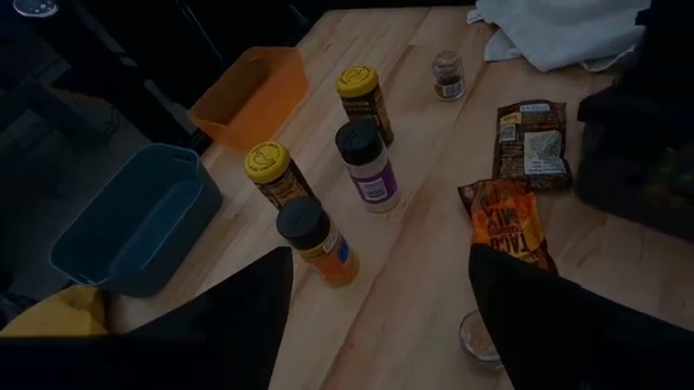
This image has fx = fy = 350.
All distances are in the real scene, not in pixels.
Estimate the distance that separates pixel (230, 285) and pixel (41, 176). 349.9 cm.
Give me the range from the camera to pixel (607, 26). 43.3 cm.
Which is further into the scene, pixel (624, 107) or pixel (393, 356)? Pixel (393, 356).
What's the depth to pixel (81, 138)? 266.3 cm.
Seen from the camera, which is farther off, pixel (41, 176) or pixel (230, 285)? Pixel (41, 176).
Estimate, in the real 3D scene, the distance from pixel (326, 303) to pixel (393, 356). 9.0 cm.
